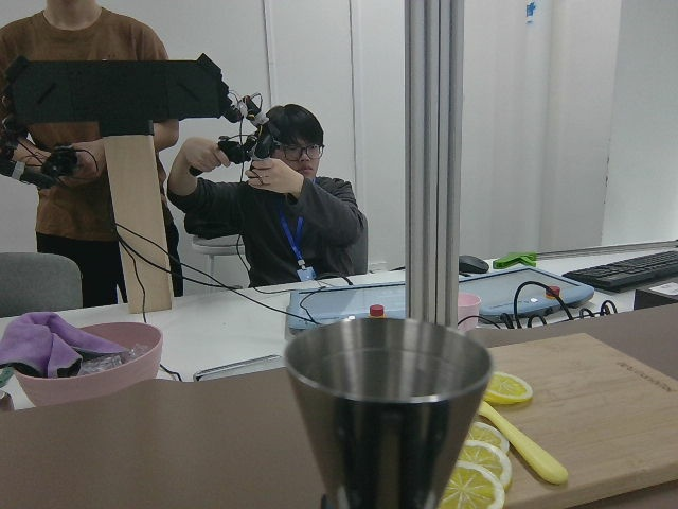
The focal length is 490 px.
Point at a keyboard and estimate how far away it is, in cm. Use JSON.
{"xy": [616, 276], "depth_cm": 115.9}
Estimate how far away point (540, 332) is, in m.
0.68
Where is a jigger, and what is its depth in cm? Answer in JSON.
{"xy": [400, 418], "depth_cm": 15.0}
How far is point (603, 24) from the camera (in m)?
2.08
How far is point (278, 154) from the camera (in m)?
1.49
